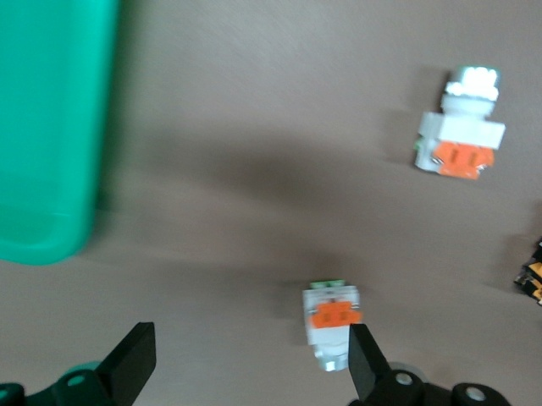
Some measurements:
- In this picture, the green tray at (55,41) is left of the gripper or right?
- Left.
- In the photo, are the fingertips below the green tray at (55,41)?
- Yes.
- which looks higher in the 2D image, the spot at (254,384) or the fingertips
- The fingertips.
